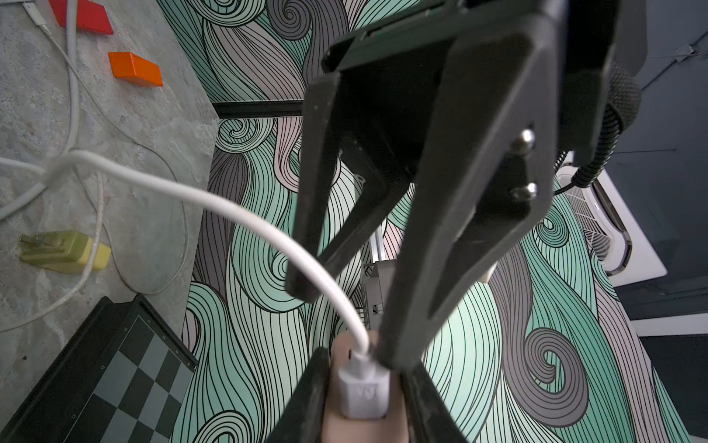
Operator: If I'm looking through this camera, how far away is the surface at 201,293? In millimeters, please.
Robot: 519 mm.
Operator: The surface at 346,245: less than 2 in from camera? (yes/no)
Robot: No.
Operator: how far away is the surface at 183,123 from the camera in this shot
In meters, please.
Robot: 0.503 m.
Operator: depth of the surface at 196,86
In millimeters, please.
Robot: 571 mm.
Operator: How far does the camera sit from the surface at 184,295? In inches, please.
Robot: 18.2 in.
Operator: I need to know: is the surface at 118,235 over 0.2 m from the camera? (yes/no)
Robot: Yes.
